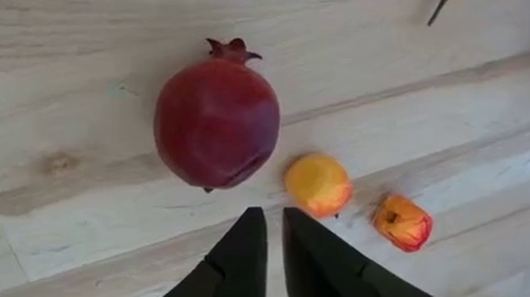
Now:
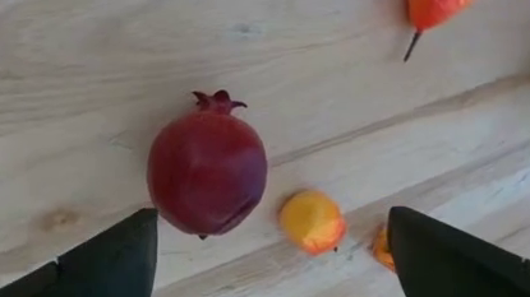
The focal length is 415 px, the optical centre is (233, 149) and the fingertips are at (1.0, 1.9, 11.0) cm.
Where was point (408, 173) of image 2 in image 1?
[418, 144]
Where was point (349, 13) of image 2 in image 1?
out of view
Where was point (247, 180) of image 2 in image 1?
[258, 134]
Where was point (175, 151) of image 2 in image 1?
[186, 98]
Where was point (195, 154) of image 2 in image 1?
[207, 104]
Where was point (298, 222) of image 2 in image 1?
[304, 184]
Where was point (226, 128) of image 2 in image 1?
[241, 78]
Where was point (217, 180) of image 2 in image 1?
[229, 132]
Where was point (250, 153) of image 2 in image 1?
[264, 106]
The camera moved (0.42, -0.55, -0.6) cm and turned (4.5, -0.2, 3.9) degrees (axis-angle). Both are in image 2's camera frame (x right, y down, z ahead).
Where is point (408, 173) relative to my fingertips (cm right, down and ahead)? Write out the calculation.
In image 1: (418, 144)
Lens distortion: small
With the camera's turn undone = (418, 144) rotated by (-4.5, 0.2, -3.9) degrees = (420, 164)
Parallax in x = 420 - 408 = 12 px
Pixels from centre = 420 - 233 = 187 px
Depth = (focal length * move right - pixels from centre * move ahead) / parallax = (415 * 0.42 - 187 * (-0.6)) / 12 = (174.3 - (-112.2)) / 12 = 286.5 / 12 = 23.9 cm
Right of the camera = (x - centre x) * depth / focal length = (408 - 233) * 23.9 / 415 = 10.1 cm
Down from the camera = (y - centre y) * depth / focal length = (173 - 149) * 23.9 / 415 = 1.4 cm
Offset = (right, down, depth) - fingertips = (10.1, 1.4, 23.9) - (1.0, 1.9, 11.0) = (9.1, -0.5, 12.9) cm
Between the fingers? no
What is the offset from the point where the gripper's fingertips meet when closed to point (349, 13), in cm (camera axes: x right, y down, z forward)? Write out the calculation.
In image 1: out of view, so can't triangulate
Estimated depth ~ 18.4 cm
Right of the camera = (x - centre x) * depth / focal length = (349 - 233) * 18.4 / 415 = 5.1 cm
Down from the camera = (y - centre y) * depth / focal length = (13 - 149) * 18.4 / 415 = -6.0 cm
Offset = (right, down, depth) - fingertips = (5.1, -6.0, 18.4) - (1.0, 1.9, 11.0) = (4.1, -7.9, 7.4) cm
Between the fingers? no
